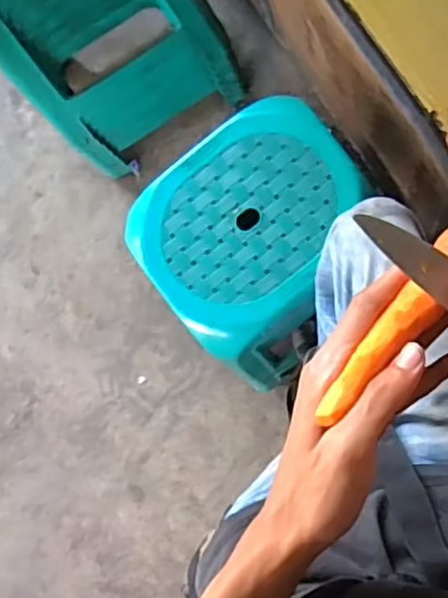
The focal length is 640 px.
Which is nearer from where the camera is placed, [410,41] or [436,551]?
[436,551]

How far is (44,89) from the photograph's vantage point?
46.97 inches

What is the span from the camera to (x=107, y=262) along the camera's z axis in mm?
1575

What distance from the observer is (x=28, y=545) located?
1.585m

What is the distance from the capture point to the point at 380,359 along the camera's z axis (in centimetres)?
31.8

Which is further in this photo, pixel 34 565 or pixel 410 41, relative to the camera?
pixel 34 565

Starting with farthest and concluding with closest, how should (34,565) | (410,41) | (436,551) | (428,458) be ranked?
1. (34,565)
2. (410,41)
3. (428,458)
4. (436,551)

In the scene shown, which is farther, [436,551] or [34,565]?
[34,565]

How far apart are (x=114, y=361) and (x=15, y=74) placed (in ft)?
2.237

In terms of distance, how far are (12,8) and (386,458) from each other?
35.30 inches

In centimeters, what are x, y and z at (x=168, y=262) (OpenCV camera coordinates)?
(-7.2, -4.5, 88.8)

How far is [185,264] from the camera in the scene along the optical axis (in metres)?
0.880

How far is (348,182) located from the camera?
85.4cm

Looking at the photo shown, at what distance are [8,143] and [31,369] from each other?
1.863 feet

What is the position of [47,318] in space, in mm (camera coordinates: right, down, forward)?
(-426, 55, 1629)

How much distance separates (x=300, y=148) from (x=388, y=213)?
0.217 m

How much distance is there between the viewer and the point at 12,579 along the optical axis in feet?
5.166

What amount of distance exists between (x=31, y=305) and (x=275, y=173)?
970 millimetres

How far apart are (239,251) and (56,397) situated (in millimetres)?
913

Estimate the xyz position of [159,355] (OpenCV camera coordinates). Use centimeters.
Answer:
(-14.9, 14.1, 154.4)

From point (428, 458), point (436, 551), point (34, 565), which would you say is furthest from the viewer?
point (34, 565)

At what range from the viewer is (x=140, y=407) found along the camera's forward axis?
154.7 centimetres

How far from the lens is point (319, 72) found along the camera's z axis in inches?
48.15
